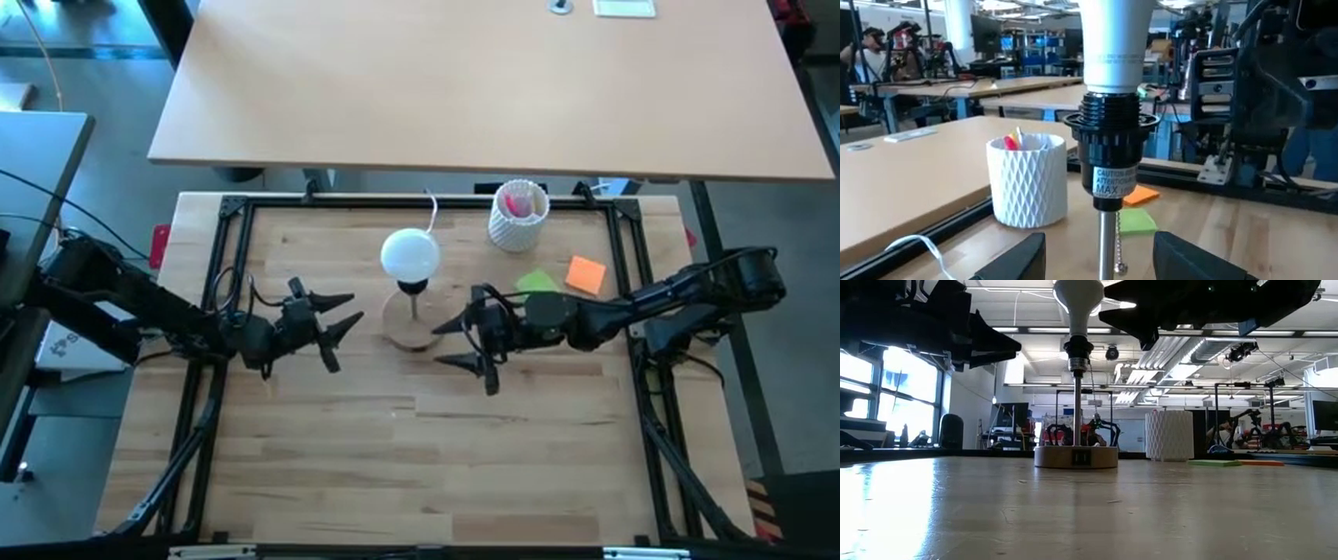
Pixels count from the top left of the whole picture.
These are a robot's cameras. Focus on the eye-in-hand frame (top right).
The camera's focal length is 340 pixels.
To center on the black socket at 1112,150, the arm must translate right.
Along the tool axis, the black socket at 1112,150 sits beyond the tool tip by 85 mm.
